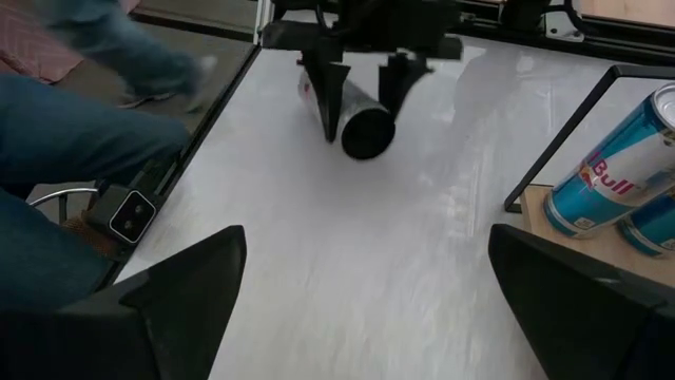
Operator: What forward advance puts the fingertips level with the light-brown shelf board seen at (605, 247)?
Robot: roughly 165 millimeters
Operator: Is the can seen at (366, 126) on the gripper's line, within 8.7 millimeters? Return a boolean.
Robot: false
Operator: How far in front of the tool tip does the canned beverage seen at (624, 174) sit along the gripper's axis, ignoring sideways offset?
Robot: roughly 123 millimeters
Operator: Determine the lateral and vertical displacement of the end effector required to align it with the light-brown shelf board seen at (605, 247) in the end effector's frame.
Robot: 226 millimeters right, 95 millimeters down
